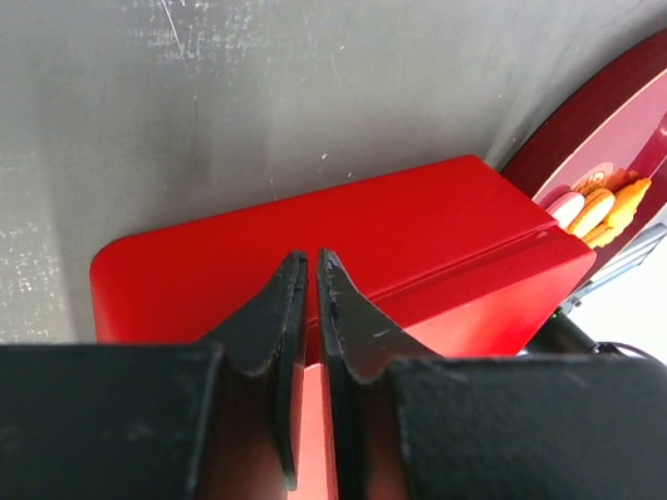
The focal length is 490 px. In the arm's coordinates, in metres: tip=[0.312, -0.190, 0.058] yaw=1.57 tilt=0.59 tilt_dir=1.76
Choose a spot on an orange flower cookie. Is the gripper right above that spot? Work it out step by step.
Orange flower cookie: at (598, 205)
Going straight down, the gripper lands at: (244, 182)
Error right in the picture ≈ 0.284 m
Error up in the picture ≈ -0.155 m
Picture right, in the arm's axes = (cos(yaw), sin(yaw)) = (cos(1.57), sin(1.57)) = (0.001, 1.000)
Picture up, in the arm's axes = (-sin(yaw), cos(yaw)) = (-1.000, 0.001)
Move = error right × picture right + error up × picture up = 0.284 × (0.001, 1.000) + (-0.155) × (-1.000, 0.001) = (0.155, 0.284) m
New position = tip + move = (0.312, -0.190) + (0.155, 0.284) = (0.467, 0.094) m
Length of the move = √(0.155² + 0.284²) = 0.324 m
Lined up (within 0.02 m)? 0.324 ≥ 0.02, so no
